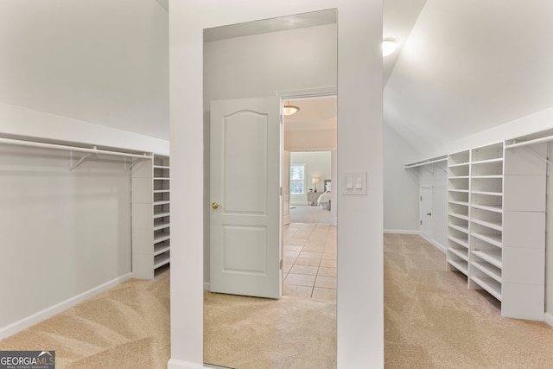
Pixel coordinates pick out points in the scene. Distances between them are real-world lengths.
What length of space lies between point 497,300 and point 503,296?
0.39m

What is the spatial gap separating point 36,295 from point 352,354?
8.09ft

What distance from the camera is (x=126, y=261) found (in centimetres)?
247

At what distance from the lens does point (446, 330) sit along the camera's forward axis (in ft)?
6.66

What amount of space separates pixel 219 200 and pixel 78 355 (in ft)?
4.69

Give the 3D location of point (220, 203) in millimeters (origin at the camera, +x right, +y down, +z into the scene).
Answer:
(-335, 114, 1567)

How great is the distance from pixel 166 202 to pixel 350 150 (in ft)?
4.72

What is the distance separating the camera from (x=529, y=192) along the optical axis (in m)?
2.15

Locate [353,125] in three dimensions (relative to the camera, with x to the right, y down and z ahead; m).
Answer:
(0.37, -0.28, 1.26)

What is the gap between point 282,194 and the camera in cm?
154

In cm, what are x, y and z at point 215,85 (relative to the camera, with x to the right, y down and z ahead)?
(-36, -59, 154)

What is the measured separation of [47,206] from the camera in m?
2.19

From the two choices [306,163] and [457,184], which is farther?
[457,184]

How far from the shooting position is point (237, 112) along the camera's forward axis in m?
1.54

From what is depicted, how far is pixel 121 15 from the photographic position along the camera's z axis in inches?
67.1

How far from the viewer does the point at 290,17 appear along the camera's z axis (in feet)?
4.48

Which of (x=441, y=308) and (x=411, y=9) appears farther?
(x=441, y=308)

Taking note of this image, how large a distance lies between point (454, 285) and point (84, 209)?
3871 mm

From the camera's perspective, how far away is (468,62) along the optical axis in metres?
2.10

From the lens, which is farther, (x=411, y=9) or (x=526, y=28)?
(x=411, y=9)

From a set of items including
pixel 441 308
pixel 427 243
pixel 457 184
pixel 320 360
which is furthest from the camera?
pixel 427 243

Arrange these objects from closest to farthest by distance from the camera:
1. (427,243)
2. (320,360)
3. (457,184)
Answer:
(320,360)
(457,184)
(427,243)

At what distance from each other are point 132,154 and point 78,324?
144 centimetres
